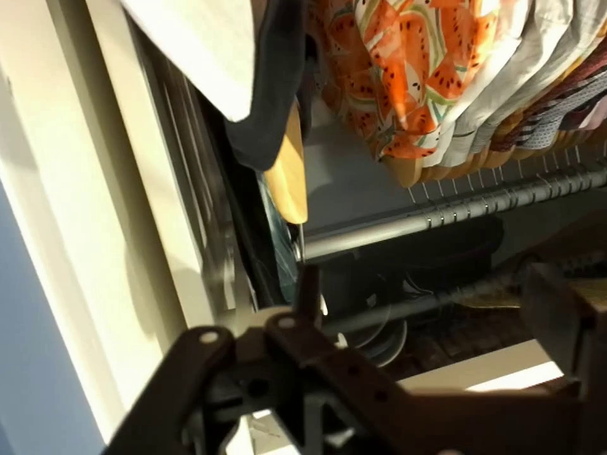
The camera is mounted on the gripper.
How far from the camera would you say the rail at 365,235 is? Round it. Say it as you would aloud. Answer: Sixty-three centimetres
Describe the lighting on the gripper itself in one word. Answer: Dark
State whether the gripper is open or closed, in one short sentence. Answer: The gripper is open.
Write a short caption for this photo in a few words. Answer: Robot gripper at a closet of hanging clothes
Which sits in front relative to the camera, the point at 584,222 or the point at 92,131? Answer: The point at 92,131
Does the point at 418,57 appear deeper in the image than the point at 116,376? Write 1 for yes and 0 for no. Answer: 1
Depth estimate for the watermelon shirt at 413,69, please. Round it. Say it as you would aloud. Answer: Fifty-one centimetres
